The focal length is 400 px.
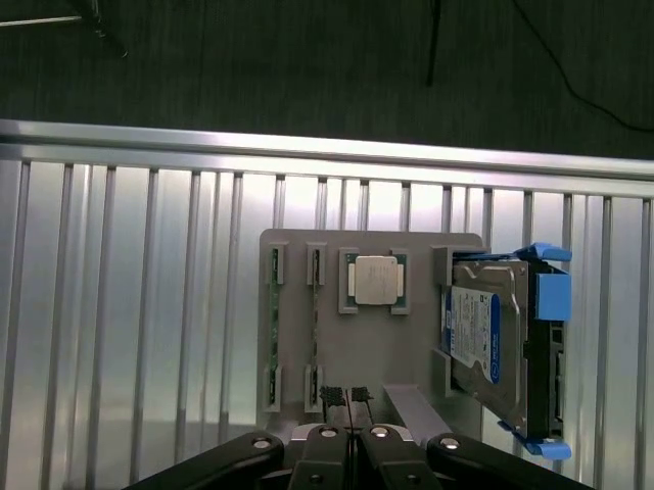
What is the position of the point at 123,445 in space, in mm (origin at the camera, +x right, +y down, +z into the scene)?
(-187, 180, 366)

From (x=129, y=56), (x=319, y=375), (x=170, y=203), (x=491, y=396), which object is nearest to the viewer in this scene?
(x=491, y=396)

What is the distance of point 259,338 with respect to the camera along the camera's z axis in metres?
0.369

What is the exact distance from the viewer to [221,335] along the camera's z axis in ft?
1.222

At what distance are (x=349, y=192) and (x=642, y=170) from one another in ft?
0.947

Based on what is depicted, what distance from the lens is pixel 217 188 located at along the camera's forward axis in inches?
14.95

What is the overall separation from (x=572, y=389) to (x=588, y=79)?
1291 millimetres

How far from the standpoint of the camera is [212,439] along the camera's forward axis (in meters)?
0.368

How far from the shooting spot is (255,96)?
1.227 m

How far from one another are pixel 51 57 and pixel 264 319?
4.321ft

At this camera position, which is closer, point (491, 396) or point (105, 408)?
point (491, 396)

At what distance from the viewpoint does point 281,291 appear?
14.50 inches

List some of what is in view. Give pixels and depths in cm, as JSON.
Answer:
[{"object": "ram", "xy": [274, 328], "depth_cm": 35.7}, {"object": "gray holder", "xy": [410, 347], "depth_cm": 37.0}]

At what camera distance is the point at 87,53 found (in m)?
1.214

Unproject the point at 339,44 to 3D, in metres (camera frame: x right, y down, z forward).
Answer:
(0.043, -0.643, 1.252)

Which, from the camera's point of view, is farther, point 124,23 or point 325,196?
point 124,23

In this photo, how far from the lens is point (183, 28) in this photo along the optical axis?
122.9 cm

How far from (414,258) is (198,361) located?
0.726 ft
